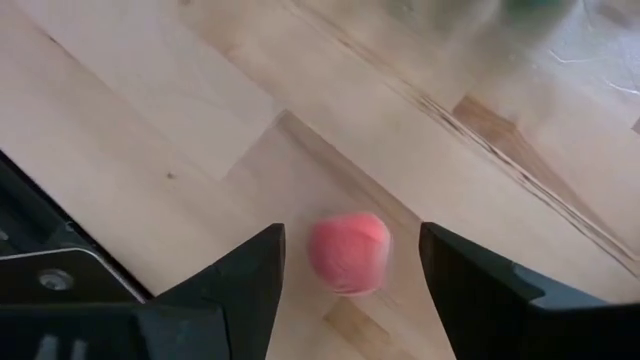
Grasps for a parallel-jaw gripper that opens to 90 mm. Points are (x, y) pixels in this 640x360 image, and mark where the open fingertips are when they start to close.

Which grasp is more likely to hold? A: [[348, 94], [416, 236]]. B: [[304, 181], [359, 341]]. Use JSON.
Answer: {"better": "B", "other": "slips"}

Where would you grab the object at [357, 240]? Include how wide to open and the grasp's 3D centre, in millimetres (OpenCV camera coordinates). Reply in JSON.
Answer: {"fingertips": [[295, 291], [404, 215]], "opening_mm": 51, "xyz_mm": [10, 28, 125]}

